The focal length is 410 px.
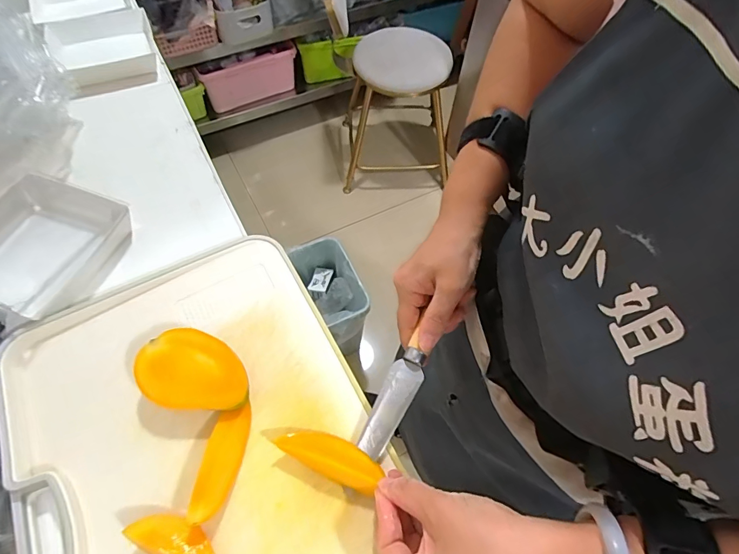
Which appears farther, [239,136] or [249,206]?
[249,206]

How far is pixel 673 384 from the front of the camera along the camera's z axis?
198 millimetres

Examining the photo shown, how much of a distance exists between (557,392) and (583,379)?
17 millimetres

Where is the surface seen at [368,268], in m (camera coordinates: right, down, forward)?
(-0.003, -0.032, 1.579)

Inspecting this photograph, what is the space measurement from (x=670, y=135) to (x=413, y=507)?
9.95 inches

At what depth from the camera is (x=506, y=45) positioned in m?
0.363

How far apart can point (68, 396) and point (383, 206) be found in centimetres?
141.0

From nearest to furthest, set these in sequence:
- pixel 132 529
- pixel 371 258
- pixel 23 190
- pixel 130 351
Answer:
pixel 132 529, pixel 130 351, pixel 23 190, pixel 371 258

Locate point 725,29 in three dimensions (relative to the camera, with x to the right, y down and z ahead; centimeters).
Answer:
(14.4, -10.0, 16.7)

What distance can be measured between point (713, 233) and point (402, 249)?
4.782 feet

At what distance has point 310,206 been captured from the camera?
2.118m

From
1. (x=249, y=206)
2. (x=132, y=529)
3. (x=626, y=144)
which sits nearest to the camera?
(x=626, y=144)

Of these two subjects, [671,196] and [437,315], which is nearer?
[671,196]

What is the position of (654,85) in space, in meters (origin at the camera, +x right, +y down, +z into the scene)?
(0.134, -0.090, 0.194)

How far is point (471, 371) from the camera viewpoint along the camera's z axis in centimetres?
39.7

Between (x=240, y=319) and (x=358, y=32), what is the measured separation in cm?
163.1

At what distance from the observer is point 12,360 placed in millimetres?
370

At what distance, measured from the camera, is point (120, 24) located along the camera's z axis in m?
0.643

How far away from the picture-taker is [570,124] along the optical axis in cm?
23.2

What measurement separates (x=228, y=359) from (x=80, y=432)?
0.138 m

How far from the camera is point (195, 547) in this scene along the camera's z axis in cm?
28.9

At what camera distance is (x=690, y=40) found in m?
0.180
